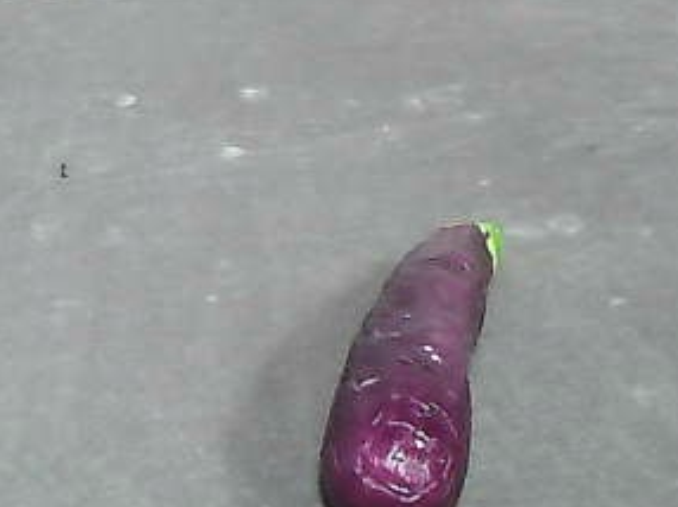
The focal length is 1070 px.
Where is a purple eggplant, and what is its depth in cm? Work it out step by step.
Pixel: (397, 446)
Endpoints: (345, 370), (467, 388)
Size in the image = √((467 − 345)² + (388 − 370)²) = 123 px
Real size ≈ 3.2 cm
Depth = focal length × real size ÷ size in the image = 1070 × 3.2 ÷ 123 = 27.8 cm
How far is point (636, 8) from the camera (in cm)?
62.3
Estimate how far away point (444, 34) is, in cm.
60.3
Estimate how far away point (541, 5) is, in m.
0.634
